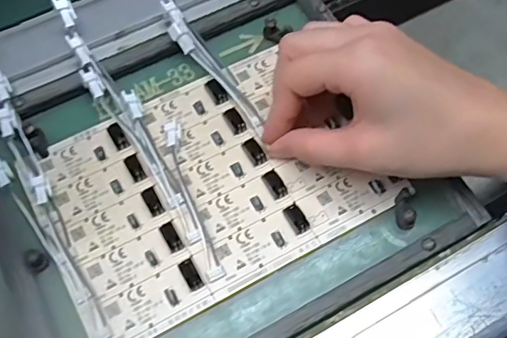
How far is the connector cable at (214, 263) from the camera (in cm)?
28.7
